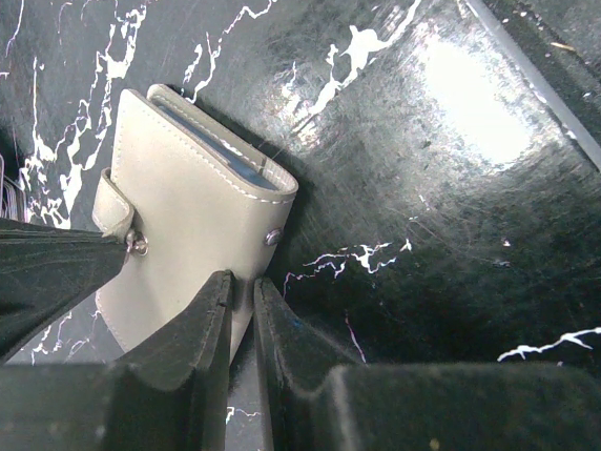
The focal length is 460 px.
The surface at [153, 228] and the surface at [545, 426] are 5.7 in apart.
In this image, the depth of the surface at [532, 183] is roughly 3.9 in.
In this photo, of the surface at [354, 93] and the surface at [19, 372], the more distant one is the surface at [354, 93].
Depth-wise, of the surface at [545, 426] and the surface at [375, 121], the nearer is the surface at [545, 426].
